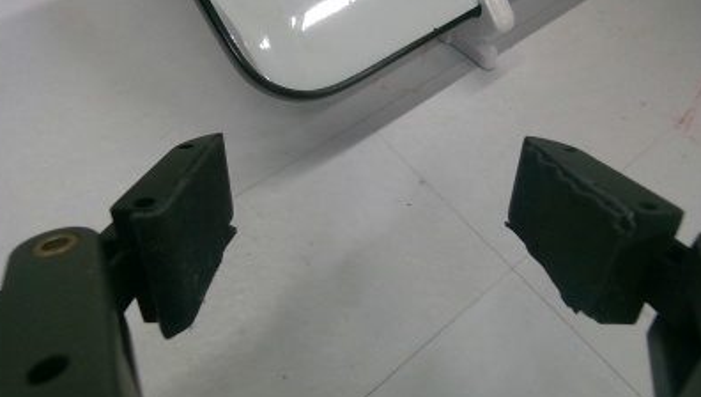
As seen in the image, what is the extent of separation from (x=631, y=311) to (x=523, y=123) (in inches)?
4.73

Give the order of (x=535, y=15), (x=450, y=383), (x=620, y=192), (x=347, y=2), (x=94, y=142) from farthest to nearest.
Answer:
1. (x=535, y=15)
2. (x=94, y=142)
3. (x=347, y=2)
4. (x=450, y=383)
5. (x=620, y=192)

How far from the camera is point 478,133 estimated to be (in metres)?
0.178

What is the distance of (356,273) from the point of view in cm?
14.7

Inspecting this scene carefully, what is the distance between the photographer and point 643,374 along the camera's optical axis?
0.424 ft

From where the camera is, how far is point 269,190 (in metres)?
0.165

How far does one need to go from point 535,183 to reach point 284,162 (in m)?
0.108

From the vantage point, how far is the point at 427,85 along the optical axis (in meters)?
0.193

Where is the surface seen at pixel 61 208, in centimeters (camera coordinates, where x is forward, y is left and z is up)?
(16.2, 12.3, -0.4)

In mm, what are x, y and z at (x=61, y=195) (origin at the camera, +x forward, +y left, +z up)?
(165, 125, 1)

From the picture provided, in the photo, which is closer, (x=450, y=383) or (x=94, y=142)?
(x=450, y=383)

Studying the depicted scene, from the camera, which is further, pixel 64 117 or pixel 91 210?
pixel 64 117

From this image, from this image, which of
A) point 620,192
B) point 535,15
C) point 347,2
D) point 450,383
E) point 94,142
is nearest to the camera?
point 620,192

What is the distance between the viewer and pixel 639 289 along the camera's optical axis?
76mm

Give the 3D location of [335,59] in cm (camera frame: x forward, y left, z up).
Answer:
(15.2, 0.6, 5.5)

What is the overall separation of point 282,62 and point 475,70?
10.6 centimetres

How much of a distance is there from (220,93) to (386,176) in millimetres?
96

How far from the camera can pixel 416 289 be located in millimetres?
143

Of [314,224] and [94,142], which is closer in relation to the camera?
[314,224]

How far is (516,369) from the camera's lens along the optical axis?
5.13 inches

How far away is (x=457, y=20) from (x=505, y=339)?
134 millimetres

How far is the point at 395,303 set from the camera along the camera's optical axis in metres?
0.141

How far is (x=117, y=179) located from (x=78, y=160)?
0.079ft
